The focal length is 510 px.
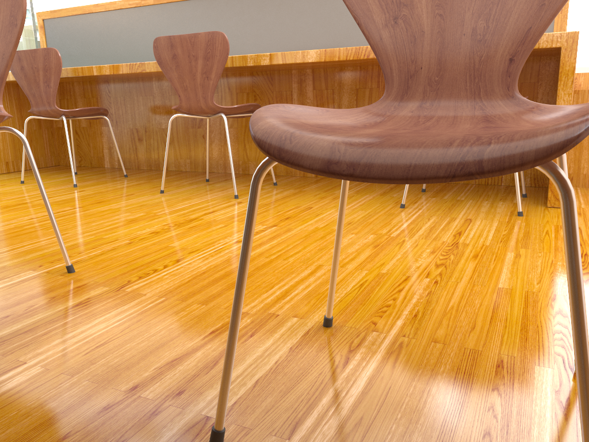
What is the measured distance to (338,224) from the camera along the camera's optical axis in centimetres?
86

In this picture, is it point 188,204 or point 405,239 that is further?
point 188,204

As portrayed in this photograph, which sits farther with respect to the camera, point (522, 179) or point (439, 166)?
point (522, 179)

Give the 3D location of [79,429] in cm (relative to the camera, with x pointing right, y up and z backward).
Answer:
(-28, -27, -66)

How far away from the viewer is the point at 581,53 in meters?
8.02

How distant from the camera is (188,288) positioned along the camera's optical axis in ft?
3.77

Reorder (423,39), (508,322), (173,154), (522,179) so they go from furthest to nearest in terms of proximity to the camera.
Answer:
(173,154) > (522,179) > (508,322) > (423,39)

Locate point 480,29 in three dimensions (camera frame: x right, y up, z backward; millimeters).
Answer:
(253, 261, -695)

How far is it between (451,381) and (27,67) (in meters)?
2.61

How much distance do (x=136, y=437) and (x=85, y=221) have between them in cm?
135

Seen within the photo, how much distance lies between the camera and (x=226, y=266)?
1.30 m

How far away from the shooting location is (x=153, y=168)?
3222mm

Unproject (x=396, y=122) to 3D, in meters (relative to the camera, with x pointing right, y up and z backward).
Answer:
(0.14, 0.14, -0.72)

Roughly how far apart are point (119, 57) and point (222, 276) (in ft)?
8.14

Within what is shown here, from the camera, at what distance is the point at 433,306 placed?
39.9 inches

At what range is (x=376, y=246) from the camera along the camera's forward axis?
1.43 meters

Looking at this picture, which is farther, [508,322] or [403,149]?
[508,322]

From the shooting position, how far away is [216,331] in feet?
3.04

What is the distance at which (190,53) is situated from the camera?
2133mm

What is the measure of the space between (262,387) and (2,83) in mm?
952

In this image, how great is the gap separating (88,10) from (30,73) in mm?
869

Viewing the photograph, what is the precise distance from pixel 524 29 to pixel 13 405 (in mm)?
861

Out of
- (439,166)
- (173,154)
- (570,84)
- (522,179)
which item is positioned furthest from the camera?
(173,154)
